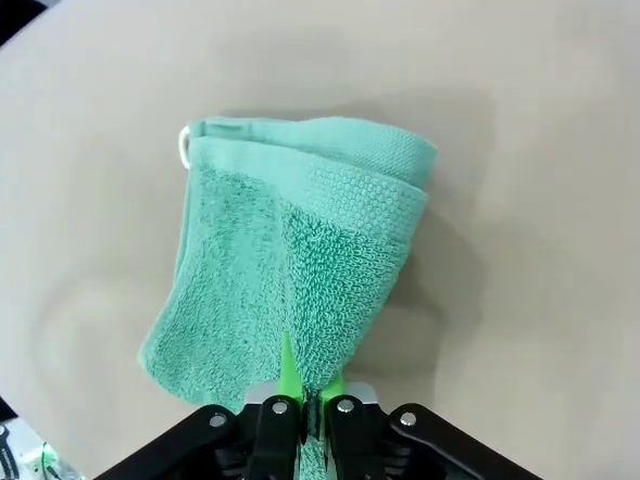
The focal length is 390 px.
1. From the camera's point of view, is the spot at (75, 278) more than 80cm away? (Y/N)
N.
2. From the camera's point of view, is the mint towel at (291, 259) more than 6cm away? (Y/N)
Y.
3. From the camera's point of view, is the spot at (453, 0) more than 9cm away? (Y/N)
Y.
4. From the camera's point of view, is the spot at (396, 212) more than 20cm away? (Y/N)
N.
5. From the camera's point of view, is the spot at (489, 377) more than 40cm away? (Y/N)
N.
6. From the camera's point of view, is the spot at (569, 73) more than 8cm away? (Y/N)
Y.
